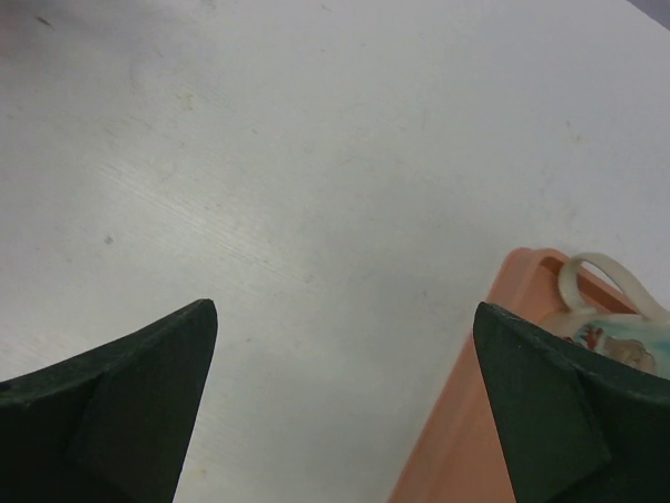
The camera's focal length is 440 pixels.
Do the gripper's fingertips sit within 160 mm of the cream seahorse mug located at (669, 346), measured in a straight line?
(1) Yes
(2) No
2
Toward which side of the frame must the tray located at (453, 482) be moved to get to the cream seahorse mug located at (669, 346)? Choose left or right.
(1) right
(2) left
1
With the cream seahorse mug located at (669, 346) as the reference, is the tray located at (453, 482) down or up on screen?
(1) down
(2) up
1
